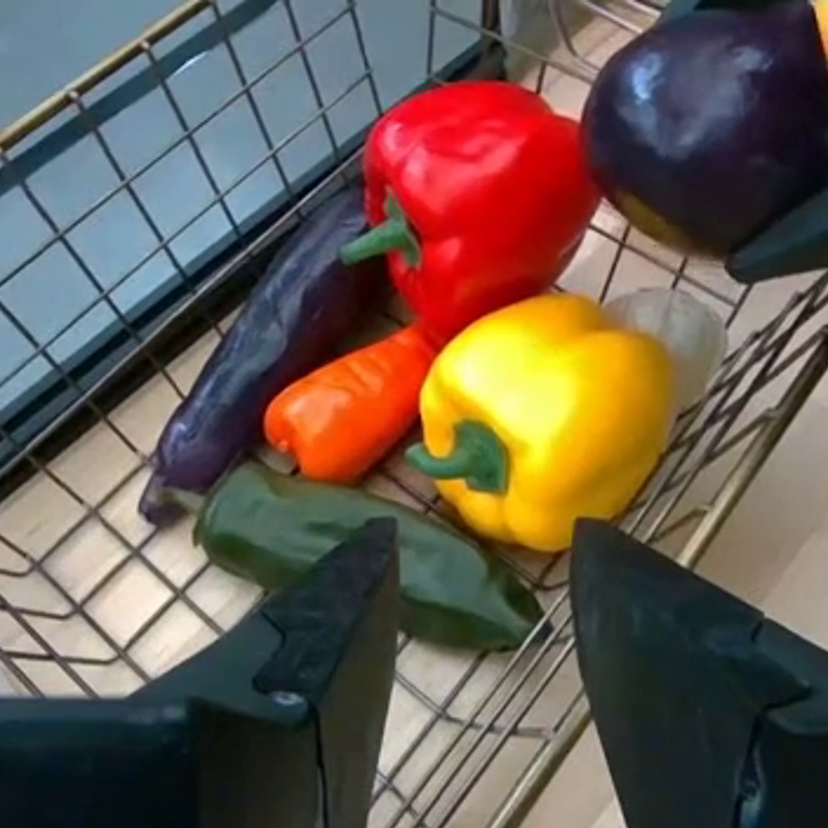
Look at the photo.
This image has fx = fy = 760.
Input: how much distance between gripper fingers and the yellow pepper at (x=546, y=403)
In m, please. Number only.
Output: 0.126
Input: Looking at this frame, how far are the fingertips from the red pepper at (x=483, y=198)? In m, please. Number only.
Output: 0.165
Input: Distance of the dark green veg at (x=274, y=518) from the lens? In m, please. Number only.
Output: 0.254
Input: What left-right and up-down translation of the end effector aligns it with the dark purple eggplant at (x=713, y=125), leaving depth alone? In m, please.
Output: 0.060 right and 0.062 up
Input: tcp to the dark purple eggplant at (x=713, y=125) along the approach axis, how far
In m, please. Number only.
Output: 0.092
Input: Along the gripper's pointing direction, would the carrot at (x=342, y=412) lie beyond a 0.2 m advance? (yes/no)
Output: No.
Input: Which way is the carrot at (x=342, y=412) from the fingertips, left or right, and how far? In m, please.
Output: 0.034 left
